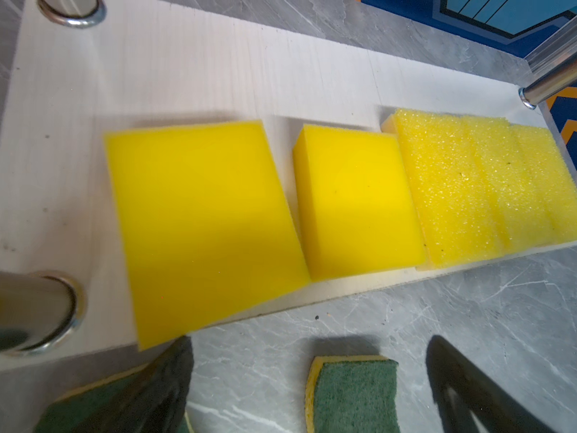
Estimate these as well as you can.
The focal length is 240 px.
Lateral shift needed to align the end effector with the yellow sponges seen at <205, 224> in inches? left: 1.8in
Estimate the distance from the camera to the yellow sponges seen at <205, 224>. (Unit: inches) 4.2in
Q: Based on the wrist camera image, which vertical direction must the end effector shift to point directly at the yellow sponges seen at <205, 224>? up
